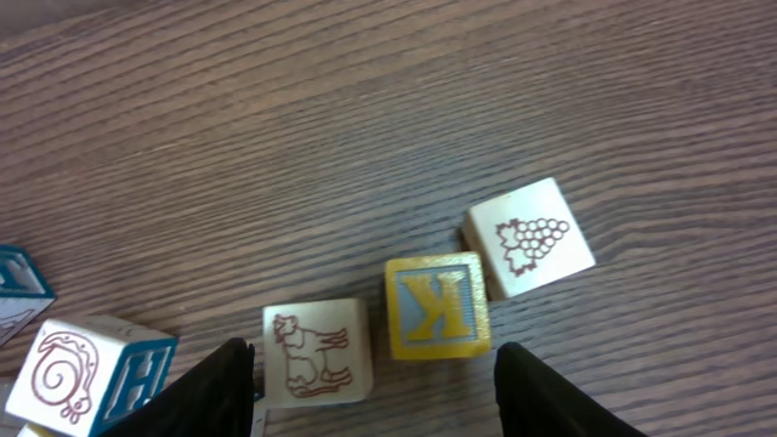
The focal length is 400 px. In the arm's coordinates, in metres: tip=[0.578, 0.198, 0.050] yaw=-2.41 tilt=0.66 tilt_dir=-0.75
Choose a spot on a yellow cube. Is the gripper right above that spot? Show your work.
Yellow cube: pixel (437, 307)
Spot straight below the gripper: (389, 351)
Offset right in the image ~ 0.014 m
Offset up in the image ~ 0.013 m
Image right, in the arm's axes = (cos(yaw), sin(yaw)) = (cos(-2.41), sin(-2.41)) = (-0.744, -0.668)
Image up, in the arm's axes = (-sin(yaw), cos(yaw)) = (0.668, -0.744)
Move = offset right * image right + offset up * image up = 0.014 * (-0.744, -0.668) + 0.013 * (0.668, -0.744) = (-0.002, -0.019) m
Goal = tip + move = (0.578, 0.198) + (-0.002, -0.019) = (0.576, 0.179) m
Distance to move = sqrt((-0.002)**2 + (-0.019)**2) = 0.019 m
Lined up (within 0.02 m)? 0.019 < 0.02, so yes
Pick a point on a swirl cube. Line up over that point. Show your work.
Swirl cube: pixel (61, 369)
Spot straight below the gripper: (389, 351)
Offset right in the image ~ -0.104 m
Offset up in the image ~ -0.007 m
Image right, in the arm's axes = (cos(yaw), sin(yaw)) = (cos(-2.41), sin(-2.41)) = (-0.744, -0.668)
Image up, in the arm's axes = (-sin(yaw), cos(yaw)) = (0.668, -0.744)
Move = offset right * image right + offset up * image up = -0.104 * (-0.744, -0.668) + (-0.007) * (0.668, -0.744) = (0.073, 0.075) m
Goal = tip + move = (0.578, 0.198) + (0.073, 0.075) = (0.651, 0.273) m
Distance to move = sqrt(0.073**2 + 0.075**2) = 0.105 m
Lined up before moving (within 0.02 m)? 0.105 >= 0.02, so no
